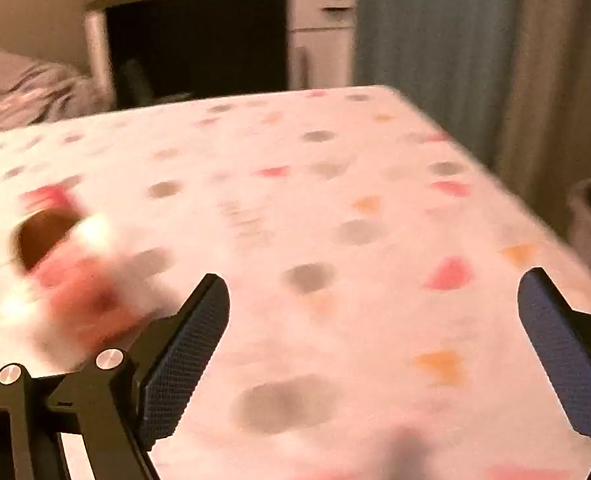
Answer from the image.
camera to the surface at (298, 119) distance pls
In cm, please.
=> 46.6 centimetres.
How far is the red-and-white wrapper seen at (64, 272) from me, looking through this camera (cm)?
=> 17.9 centimetres.
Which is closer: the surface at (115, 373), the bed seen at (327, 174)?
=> The surface at (115, 373).
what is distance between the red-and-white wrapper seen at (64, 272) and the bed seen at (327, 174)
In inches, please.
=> 9.6 inches.
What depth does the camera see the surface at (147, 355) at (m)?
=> 0.083 metres.
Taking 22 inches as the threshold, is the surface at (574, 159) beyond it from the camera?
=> Nope.
